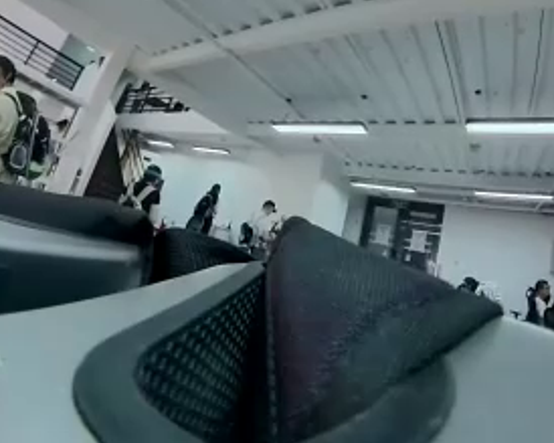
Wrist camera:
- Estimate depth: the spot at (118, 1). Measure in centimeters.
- The spot at (118, 1) is at a depth of 230.2 centimeters.
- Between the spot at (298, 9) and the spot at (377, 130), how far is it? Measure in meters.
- In the real scene, the spot at (377, 130) and the spot at (298, 9) are separated by 2.311 meters, point to point.
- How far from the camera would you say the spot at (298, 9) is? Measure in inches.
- The z-distance from the camera to the spot at (298, 9) is 77.4 inches.
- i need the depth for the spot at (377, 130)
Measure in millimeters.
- In this image, the depth of the spot at (377, 130) is roughly 3892 millimeters.
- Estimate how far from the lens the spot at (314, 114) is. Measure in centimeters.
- The camera is separated from the spot at (314, 114) by 401.3 centimeters.
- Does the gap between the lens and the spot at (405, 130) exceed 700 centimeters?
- no
